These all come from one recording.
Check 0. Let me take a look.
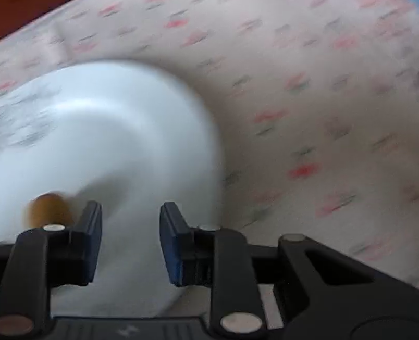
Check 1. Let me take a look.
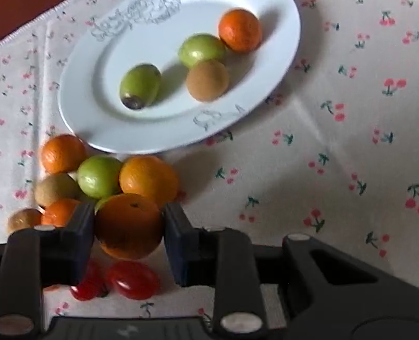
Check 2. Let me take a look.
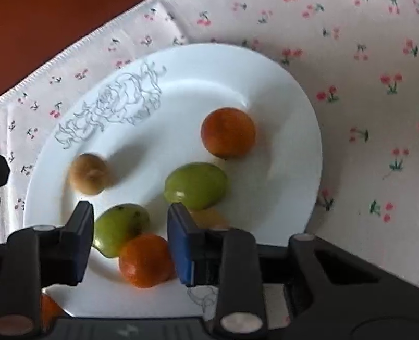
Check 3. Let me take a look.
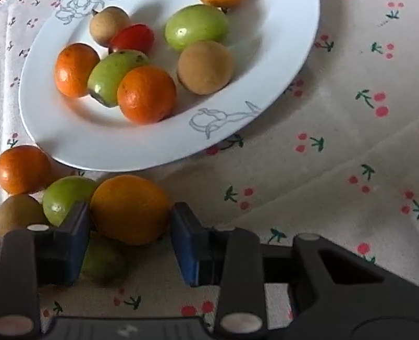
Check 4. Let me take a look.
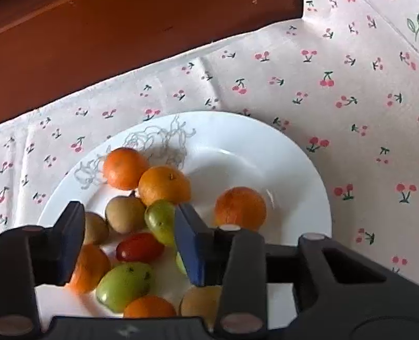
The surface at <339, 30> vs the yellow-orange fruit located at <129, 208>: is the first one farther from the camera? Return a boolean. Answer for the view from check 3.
true

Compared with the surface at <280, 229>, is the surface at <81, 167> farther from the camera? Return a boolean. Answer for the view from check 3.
true

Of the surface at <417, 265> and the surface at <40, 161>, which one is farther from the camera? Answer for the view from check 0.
It's the surface at <40, 161>.

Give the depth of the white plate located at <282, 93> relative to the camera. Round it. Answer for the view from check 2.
Roughly 23 cm.

